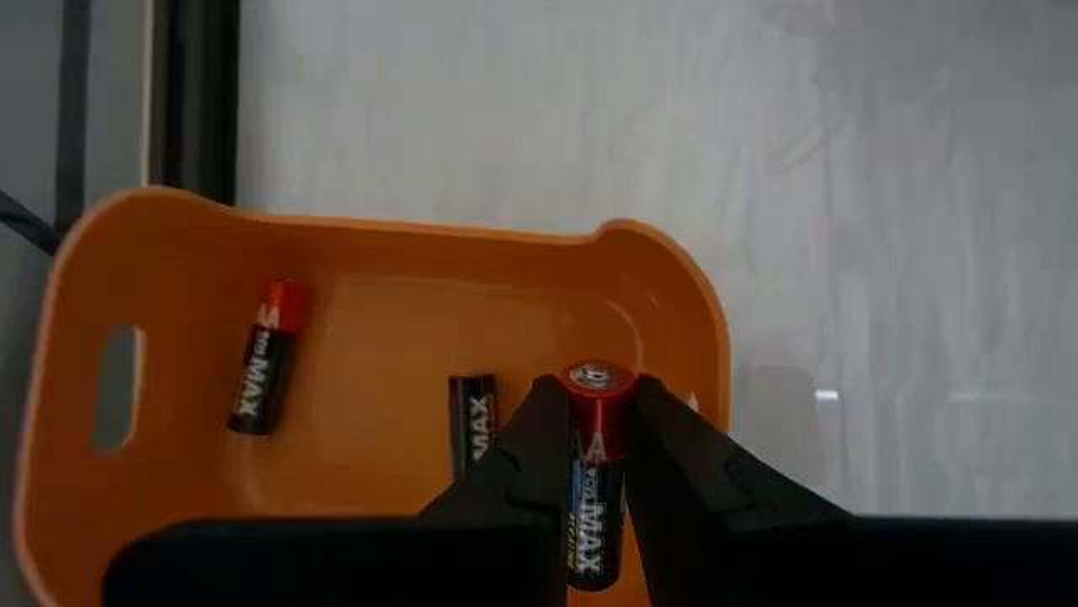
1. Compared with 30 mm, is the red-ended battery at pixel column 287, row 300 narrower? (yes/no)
Yes.
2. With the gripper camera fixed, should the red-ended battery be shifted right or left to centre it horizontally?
Right.
